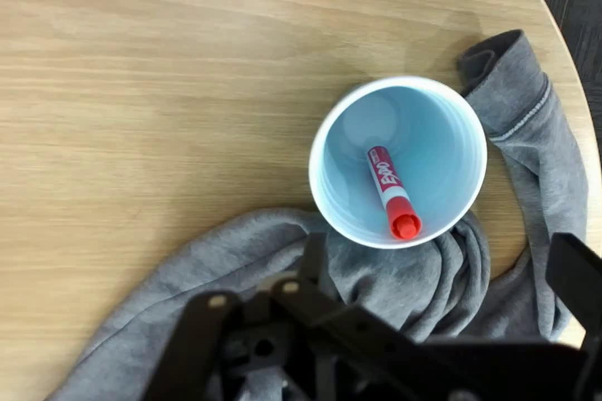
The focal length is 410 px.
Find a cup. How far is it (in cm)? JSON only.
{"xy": [404, 115], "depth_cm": 30.8}
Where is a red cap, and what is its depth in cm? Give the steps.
Pixel: (404, 223)
Endpoints: (389, 225), (414, 211)
Span in the image = sqrt((414 - 389)^2 + (225 - 211)^2) = 29 px
Actual span: about 1.6 cm
Depth = focal length * actual span / span in the image = 410 * 1.6 / 29 = 22.6 cm
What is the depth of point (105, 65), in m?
0.289
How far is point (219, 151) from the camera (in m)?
0.323
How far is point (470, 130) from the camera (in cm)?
22.6
